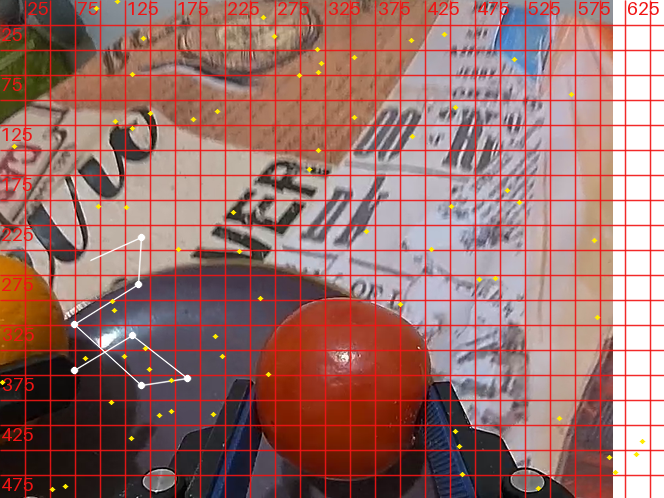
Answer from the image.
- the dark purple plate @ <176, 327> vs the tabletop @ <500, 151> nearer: The dark purple plate.
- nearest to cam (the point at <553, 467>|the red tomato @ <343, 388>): The red tomato @ <343, 388>.
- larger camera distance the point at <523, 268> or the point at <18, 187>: The point at <18, 187>.
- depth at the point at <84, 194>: 27.2 cm.
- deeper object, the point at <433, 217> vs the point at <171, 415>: The point at <433, 217>.
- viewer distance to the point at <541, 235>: 19.6 cm.
